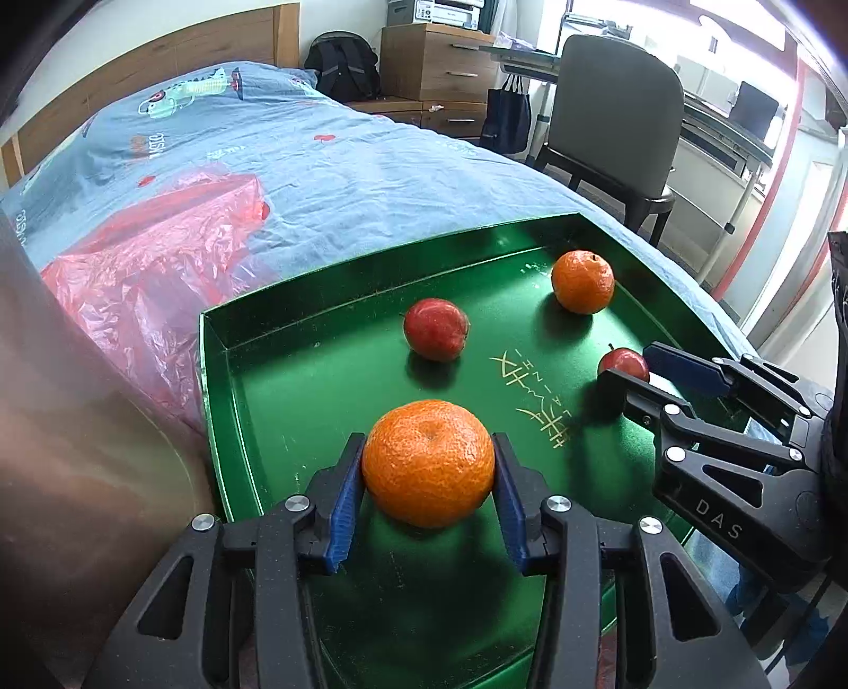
From the image, the width of the small red fruit near (434, 324) is estimated at three centimetres.
Measured in 3D, the distance from the green tray near (305, 360) to the small red fruit near (434, 324) is eight centimetres.
The z-distance from the camera to the small red fruit near (434, 324) is sixteen centimetres.
